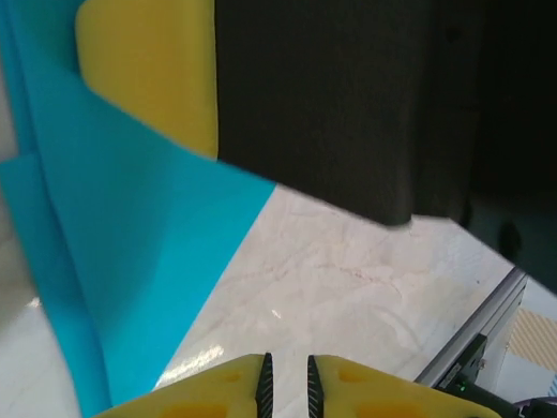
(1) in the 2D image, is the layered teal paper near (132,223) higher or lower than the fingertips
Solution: Higher.
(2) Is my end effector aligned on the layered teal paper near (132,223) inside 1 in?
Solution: No.
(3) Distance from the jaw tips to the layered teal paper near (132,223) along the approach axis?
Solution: About 28 mm.
